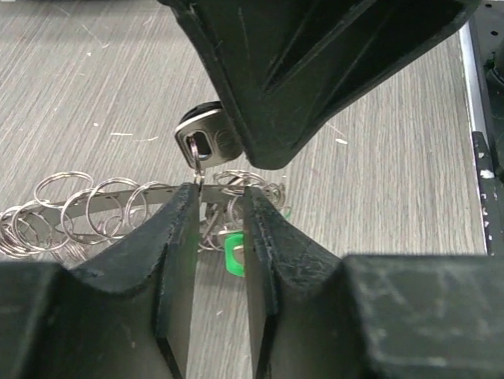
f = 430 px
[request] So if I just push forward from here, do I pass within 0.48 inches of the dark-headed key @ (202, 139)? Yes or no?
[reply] no
